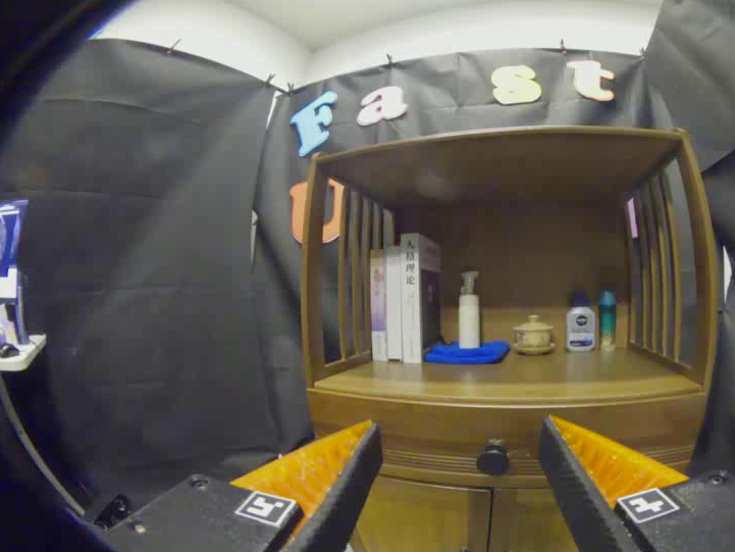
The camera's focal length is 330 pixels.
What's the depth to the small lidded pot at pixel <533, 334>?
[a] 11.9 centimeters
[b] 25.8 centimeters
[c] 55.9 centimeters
[c]
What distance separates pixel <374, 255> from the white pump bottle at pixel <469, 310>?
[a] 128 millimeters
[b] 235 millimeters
[b]
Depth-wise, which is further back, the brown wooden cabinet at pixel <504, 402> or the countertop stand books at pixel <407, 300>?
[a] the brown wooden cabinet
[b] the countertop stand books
[b]
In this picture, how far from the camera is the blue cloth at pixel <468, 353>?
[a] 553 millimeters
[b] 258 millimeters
[a]
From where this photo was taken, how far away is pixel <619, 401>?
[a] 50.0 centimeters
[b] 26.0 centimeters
[b]
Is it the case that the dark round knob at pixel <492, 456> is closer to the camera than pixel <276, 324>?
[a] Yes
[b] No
[a]
